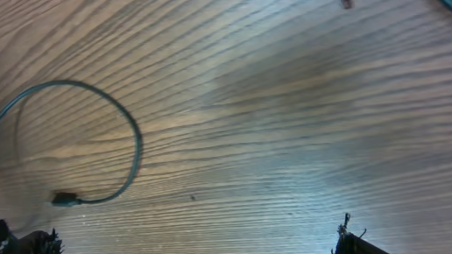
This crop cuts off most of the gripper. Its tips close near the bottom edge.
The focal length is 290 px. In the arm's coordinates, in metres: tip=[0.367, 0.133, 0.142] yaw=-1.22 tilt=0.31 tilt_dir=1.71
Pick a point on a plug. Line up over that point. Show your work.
Plug: pixel (65, 200)
Where the gripper would land: (254, 123)
Gap right in the image ≈ -0.203 m
Gap up in the image ≈ -0.110 m
Image right, in the arm's axes = (cos(yaw), sin(yaw)) = (cos(-1.22), sin(-1.22)) = (0.344, -0.939)
Image up, in the arm's axes = (-sin(yaw), cos(yaw)) = (0.939, 0.344)
Move = gap right × image right + gap up × image up = -0.203 × (0.344, -0.939) + (-0.110) × (0.939, 0.344) = (-0.173, 0.153) m
Goal = tip + move = (0.367, 0.133) + (-0.173, 0.153) = (0.194, 0.286) m
Distance to move = √((-0.173)² + 0.153²) = 0.231 m
Lined up to begin with (within 0.02 m)? 0.231 ≥ 0.02, so no
